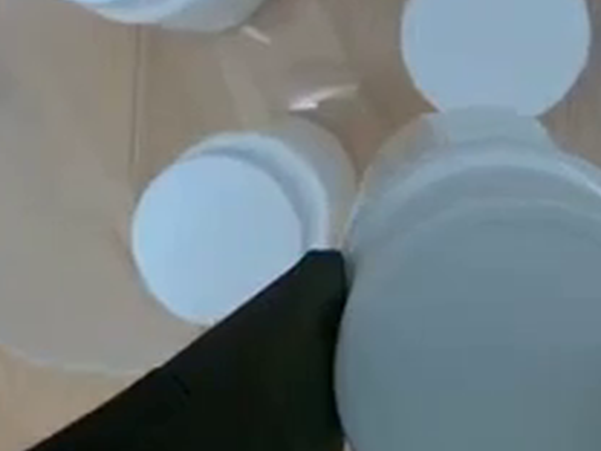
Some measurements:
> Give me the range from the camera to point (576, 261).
0.086 m, roughly.
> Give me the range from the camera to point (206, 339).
0.084 m, roughly.
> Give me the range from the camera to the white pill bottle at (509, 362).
0.088 m, roughly.
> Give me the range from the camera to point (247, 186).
0.193 m, roughly.
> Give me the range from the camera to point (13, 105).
0.279 m, roughly.
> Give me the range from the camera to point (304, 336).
0.085 m, roughly.
